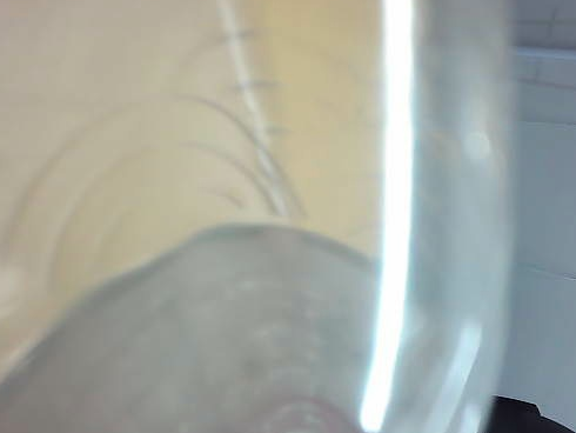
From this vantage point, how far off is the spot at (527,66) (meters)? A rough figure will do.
1.6 m, roughly.

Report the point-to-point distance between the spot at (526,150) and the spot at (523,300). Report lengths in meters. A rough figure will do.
My estimate is 0.5 m.

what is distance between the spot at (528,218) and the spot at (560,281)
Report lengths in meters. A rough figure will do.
I'd say 0.2 m.

